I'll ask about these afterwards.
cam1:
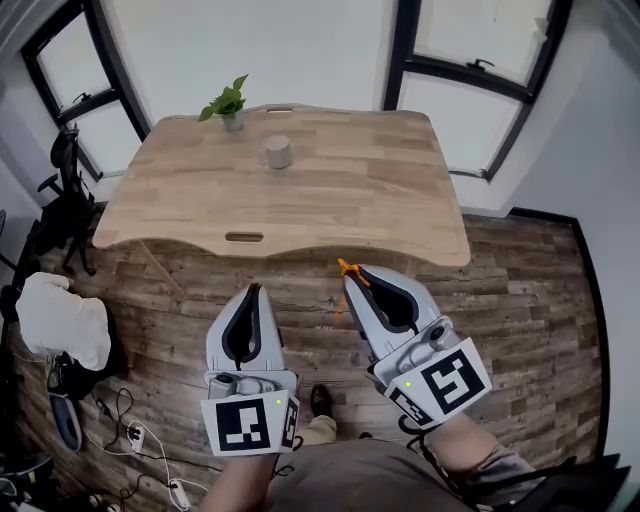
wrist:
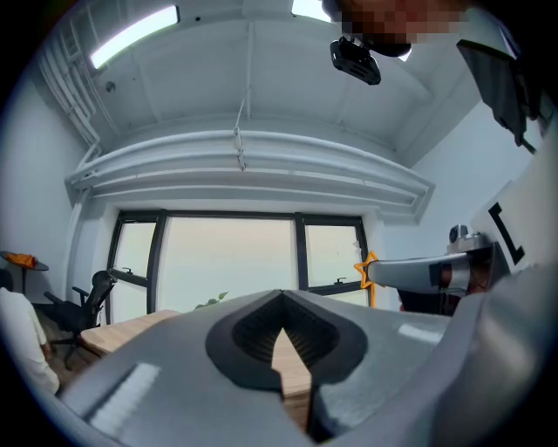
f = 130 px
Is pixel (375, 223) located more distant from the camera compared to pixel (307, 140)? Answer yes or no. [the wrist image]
yes
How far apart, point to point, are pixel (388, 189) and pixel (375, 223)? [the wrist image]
about 1.6 ft
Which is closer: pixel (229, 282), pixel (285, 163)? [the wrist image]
pixel (285, 163)
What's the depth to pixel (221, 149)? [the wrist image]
about 3.1 ft
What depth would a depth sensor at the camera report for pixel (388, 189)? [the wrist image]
about 4.4 ft
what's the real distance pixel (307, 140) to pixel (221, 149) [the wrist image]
about 2.2 ft
